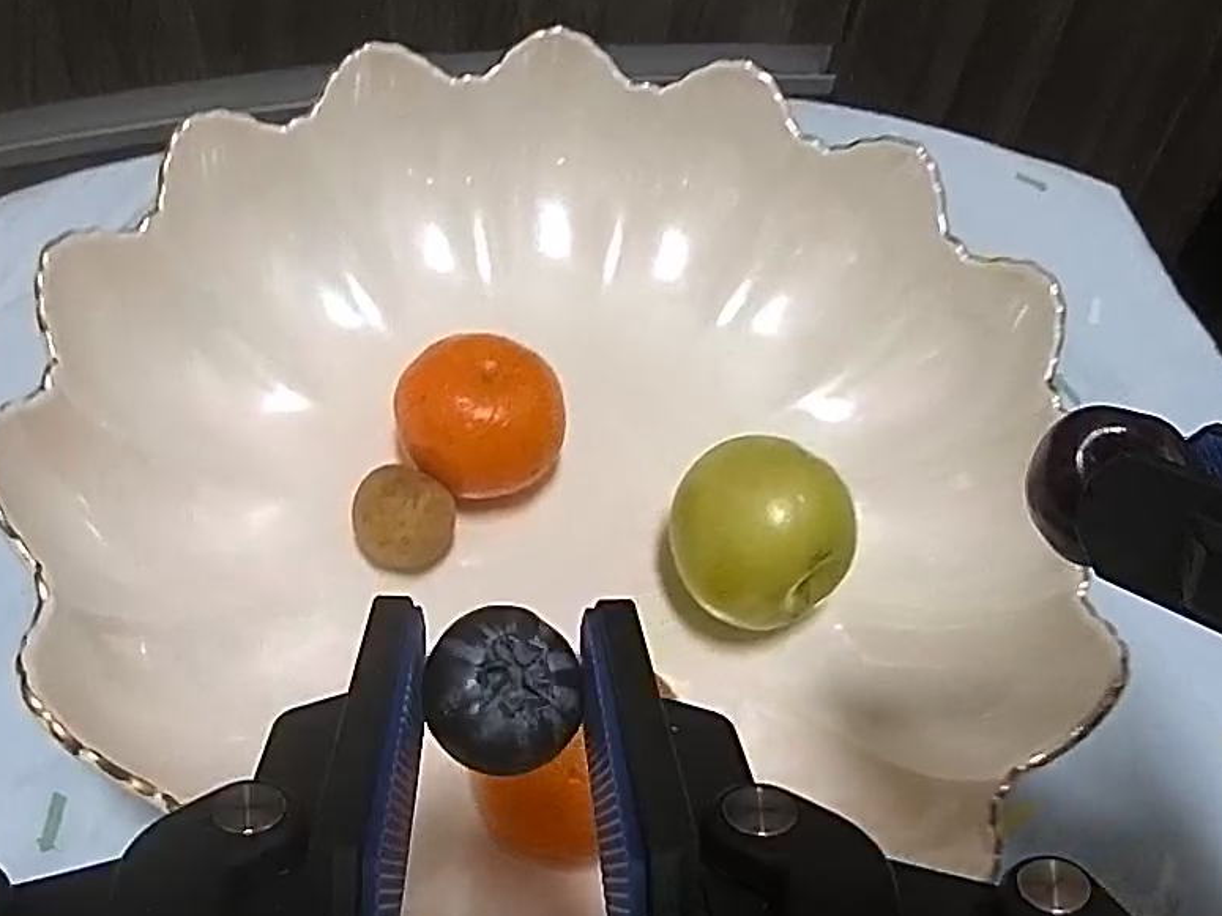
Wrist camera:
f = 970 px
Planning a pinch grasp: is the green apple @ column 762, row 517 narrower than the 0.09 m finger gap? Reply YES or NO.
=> YES
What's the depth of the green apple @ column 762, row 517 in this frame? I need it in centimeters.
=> 22.2 cm
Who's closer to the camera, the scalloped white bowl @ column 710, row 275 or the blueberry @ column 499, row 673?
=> the blueberry
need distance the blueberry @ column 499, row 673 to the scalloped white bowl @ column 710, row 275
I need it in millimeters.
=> 221 mm
